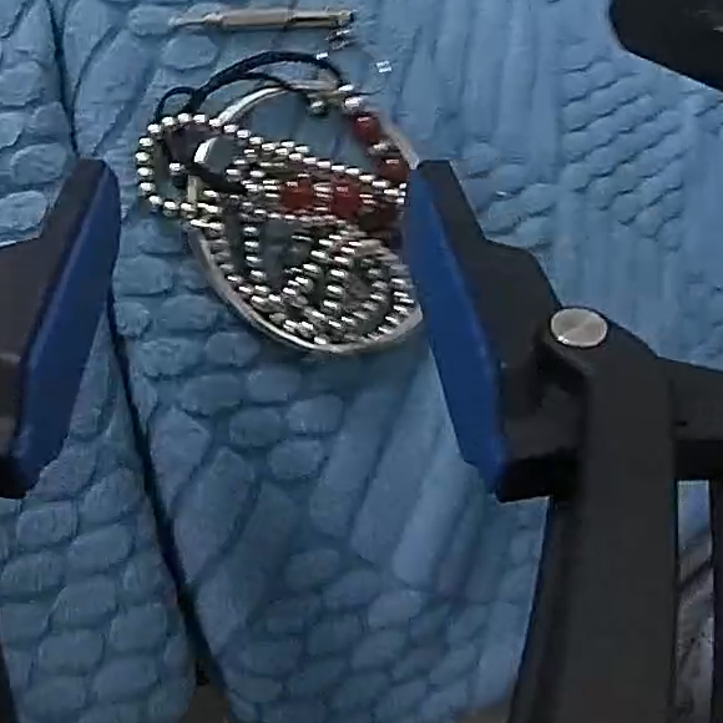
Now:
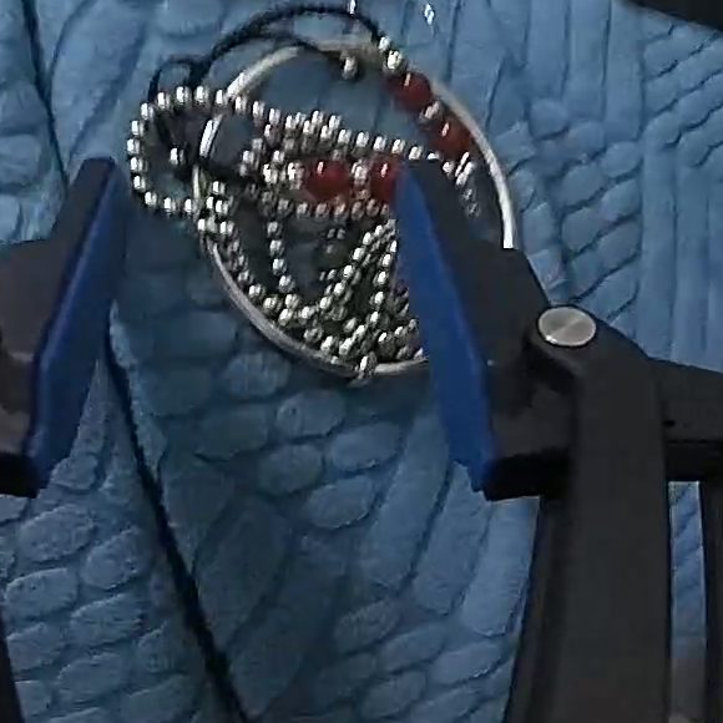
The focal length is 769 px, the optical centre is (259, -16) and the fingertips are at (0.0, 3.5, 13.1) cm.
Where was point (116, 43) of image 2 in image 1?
[130, 72]
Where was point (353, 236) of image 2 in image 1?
[314, 240]
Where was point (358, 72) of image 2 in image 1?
[323, 110]
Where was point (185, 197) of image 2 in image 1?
[182, 200]
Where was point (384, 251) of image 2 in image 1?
[338, 253]
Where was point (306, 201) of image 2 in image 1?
[278, 210]
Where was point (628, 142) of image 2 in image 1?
[545, 184]
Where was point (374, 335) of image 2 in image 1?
[329, 321]
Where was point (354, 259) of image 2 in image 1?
[314, 258]
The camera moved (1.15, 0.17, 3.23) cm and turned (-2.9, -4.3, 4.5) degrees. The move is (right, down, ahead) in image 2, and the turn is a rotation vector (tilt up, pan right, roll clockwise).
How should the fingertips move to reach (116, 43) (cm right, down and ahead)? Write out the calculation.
Match in image 1: (130, 72)
Lens distortion: small
Without the rotation = (130, 72) rotated by (2.9, 4.3, -4.5) degrees = (195, 40)
Disparity in x = 195 - 116 = 79 px
Pixels from centre = 195 - 259 = -64 px
Depth = (focal length * move right - pixels from centre * move ahead) / disparity = (769 * 1.15 - (-64) * 3.23) / 79 = (884.35 - (-206.72)) / 79 = 1091.07 / 79 = 13.8 cm
Right of the camera = (x - centre x) * depth / focal length = (116 - 259) * 13.8 / 769 = -2.6 cm
Down from the camera = (y - centre y) * depth / focal length = (43 - (-16)) * 13.8 / 769 = 1.1 cm
Offset = (right, down, depth) - fingertips = (-2.6, 1.1, 13.8) - (0.0, 3.5, 13.1) = (-2.6, -2.4, 0.7) cm
Would the fingertips close on that exact spot? no
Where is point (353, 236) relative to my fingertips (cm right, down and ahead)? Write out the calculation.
Match in image 1: (314, 240)
Lens distortion: small
Without the rotation = (314, 240) rotated by (2.9, 4.3, -4.5) degrees = (389, 192)
Disparity in y = 192 - 236 = -44 px
Pixels from centre = 192 - (-16) = 208 px
Depth = (focal length * move down - pixels from centre * move ahead) / disparity = (769 * 0.17 - 208 * 3.23) / (-44) = (130.73 - 671.84) / (-44) = -541.11 / (-44) = 12.3 cm
Right of the camera ~ 1.6 cm
Down from the camera ~ 4.2 cm
Offset = (right, down, depth) - fingertips = (1.6, 4.2, 12.3) - (0.0, 3.5, 13.1) = (1.6, 0.7, -0.8) cm
Would the fingertips close on that exact spot? yes
